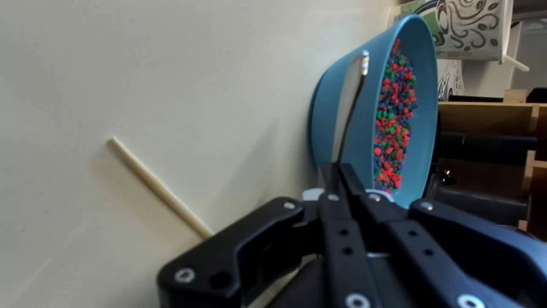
Need the camera-distance difference: the spot at (521, 131) minus the spoon at (348, 107). I need it in cm. Answer in JSON. Answer: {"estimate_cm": 36.9}
How far apart are the spoon at (348, 107) and the thin light stick at (160, 188) in real space, point to point? I need it in cm. Answer in JSON. Answer: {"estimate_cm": 9.6}
which of the spot at (399, 281) and the thin light stick at (160, 188) does the camera see from farther away
Answer in JSON. Answer: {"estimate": "thin light stick at (160, 188)"}
Is the spot at (189, 199) less than 40 centimeters out from the lens? Answer in JSON. Answer: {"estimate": true}
The spot at (303, 289) or the spot at (164, 80), farther from camera? Answer in JSON. Answer: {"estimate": "spot at (164, 80)"}
Which is closer to where the photo was taken from, the spot at (69, 84) or the spot at (204, 28)? Answer in JSON. Answer: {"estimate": "spot at (69, 84)"}
